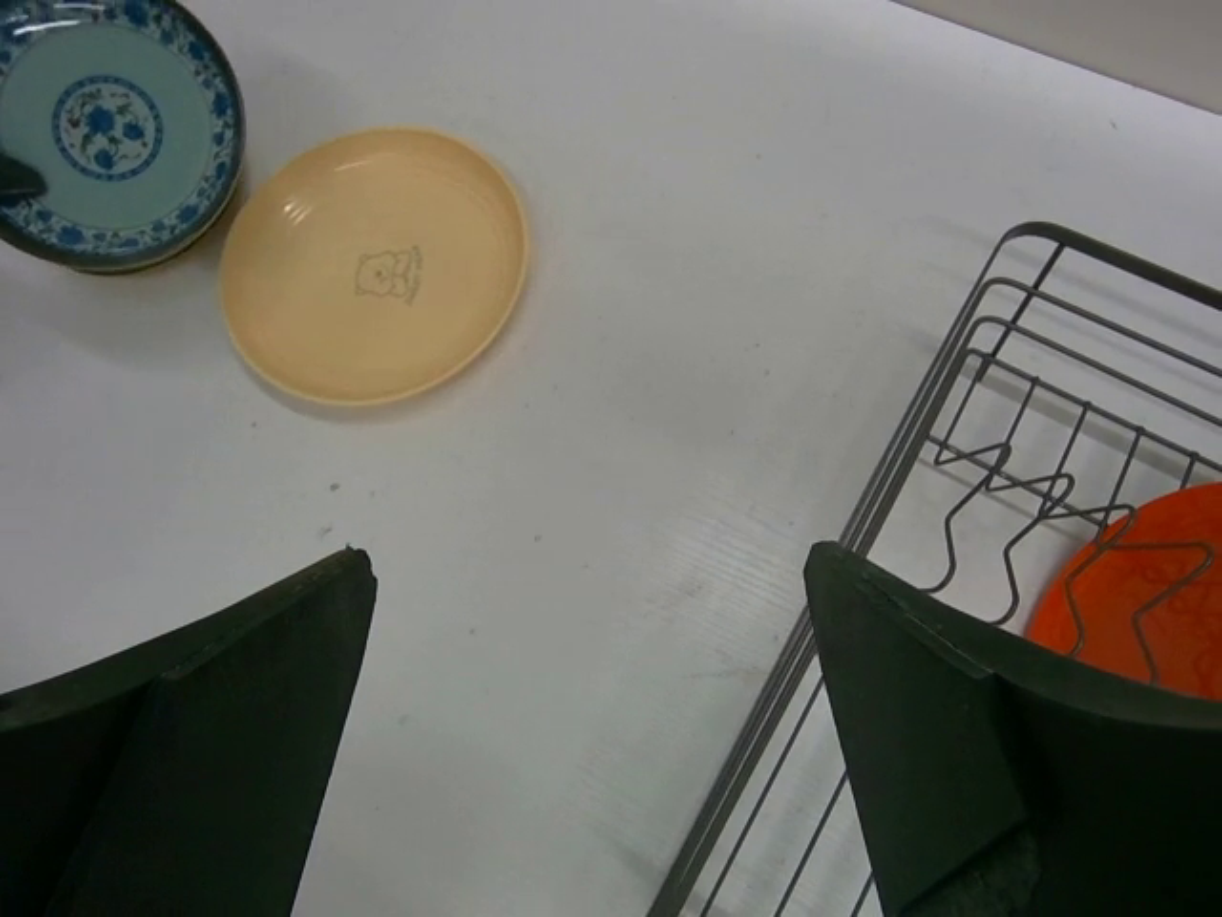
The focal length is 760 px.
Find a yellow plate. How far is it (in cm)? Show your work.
Pixel: (375, 262)
Edge pixels: (225, 317), (524, 217)
Apparent size = √((524 − 225)² + (317 − 217)²) = 315 px
Real size ≈ 19.7 cm
Depth = focal length × real size / apparent size = 760 × 19.7 / 315 = 47.5 cm
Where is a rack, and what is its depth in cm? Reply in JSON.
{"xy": [1054, 415], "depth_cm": 43.6}
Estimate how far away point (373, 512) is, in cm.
44.6
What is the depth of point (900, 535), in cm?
42.2
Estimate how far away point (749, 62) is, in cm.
52.4
